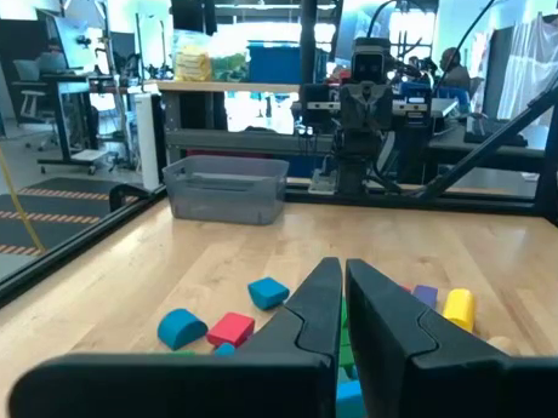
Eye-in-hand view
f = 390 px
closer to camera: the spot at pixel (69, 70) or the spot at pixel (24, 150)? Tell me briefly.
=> the spot at pixel (69, 70)
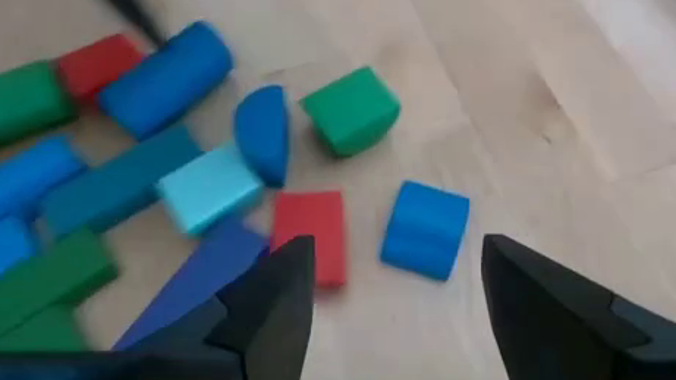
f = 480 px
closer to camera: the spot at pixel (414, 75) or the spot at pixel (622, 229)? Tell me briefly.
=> the spot at pixel (622, 229)
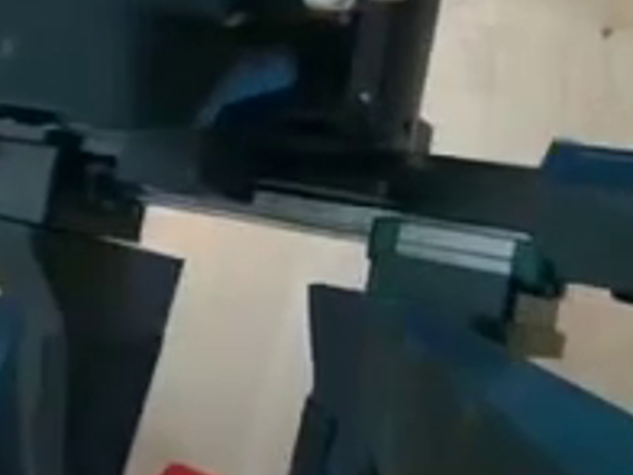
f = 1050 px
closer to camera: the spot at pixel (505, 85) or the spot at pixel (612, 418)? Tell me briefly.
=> the spot at pixel (612, 418)
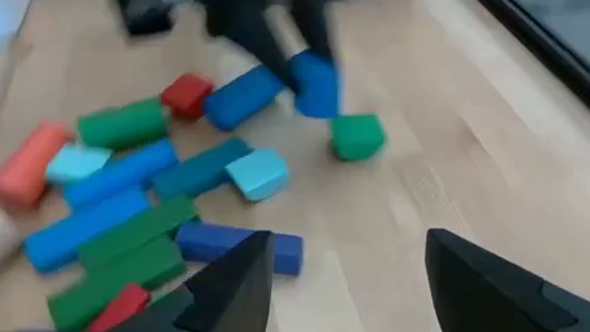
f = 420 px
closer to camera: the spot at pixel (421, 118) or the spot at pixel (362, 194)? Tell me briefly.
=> the spot at pixel (362, 194)
